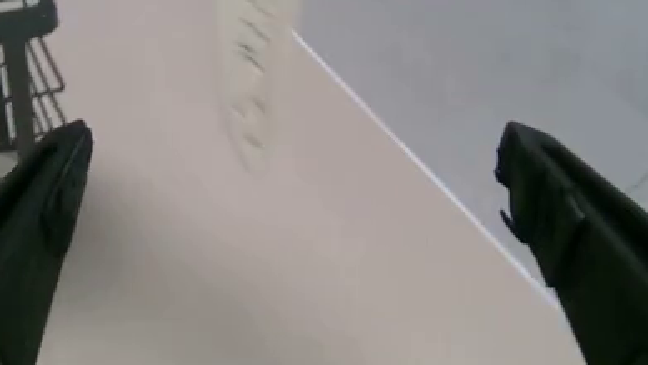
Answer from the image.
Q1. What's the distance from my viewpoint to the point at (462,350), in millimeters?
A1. 485 mm, roughly.

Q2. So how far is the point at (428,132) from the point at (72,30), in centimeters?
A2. Somewhere around 40.5 cm.

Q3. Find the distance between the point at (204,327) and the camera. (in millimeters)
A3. Its depth is about 411 mm.

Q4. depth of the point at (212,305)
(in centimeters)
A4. Looks like 42.5 cm.

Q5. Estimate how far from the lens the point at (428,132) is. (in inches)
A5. About 24.2 in from the camera.

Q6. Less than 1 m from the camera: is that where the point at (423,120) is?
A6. Yes.

